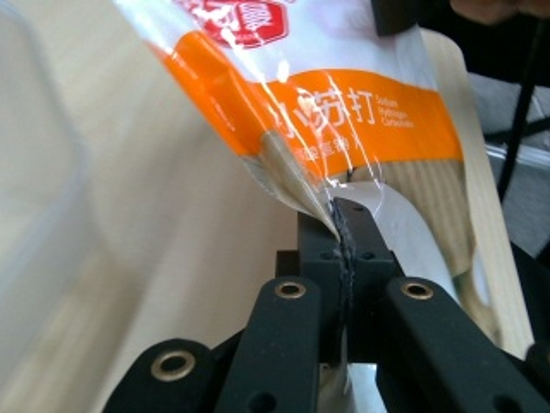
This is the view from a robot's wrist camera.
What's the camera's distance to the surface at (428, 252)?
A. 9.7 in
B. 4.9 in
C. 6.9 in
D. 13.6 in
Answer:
B. 4.9 in
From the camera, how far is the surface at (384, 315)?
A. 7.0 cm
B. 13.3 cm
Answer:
A. 7.0 cm
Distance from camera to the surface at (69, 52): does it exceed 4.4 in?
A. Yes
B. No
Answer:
A. Yes
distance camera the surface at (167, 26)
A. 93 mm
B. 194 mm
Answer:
A. 93 mm
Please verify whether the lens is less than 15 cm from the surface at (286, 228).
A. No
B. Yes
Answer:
A. No
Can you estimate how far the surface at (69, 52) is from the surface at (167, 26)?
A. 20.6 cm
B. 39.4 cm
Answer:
A. 20.6 cm
